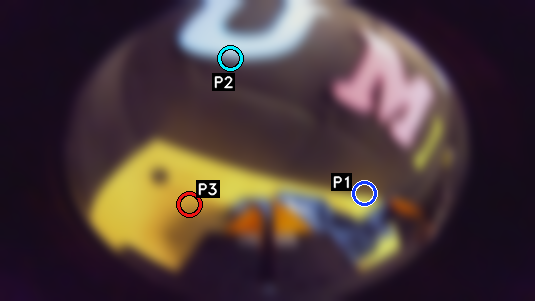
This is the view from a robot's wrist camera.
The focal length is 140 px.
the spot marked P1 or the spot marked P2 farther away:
the spot marked P1
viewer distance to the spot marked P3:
25.4 centimeters
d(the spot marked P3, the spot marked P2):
37.6 centimeters
